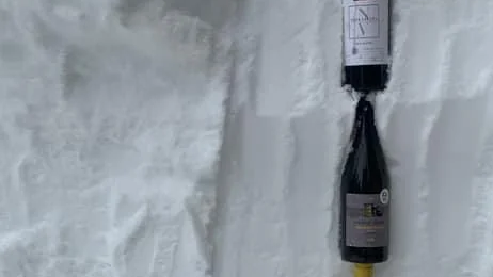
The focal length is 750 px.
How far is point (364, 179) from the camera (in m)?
0.90
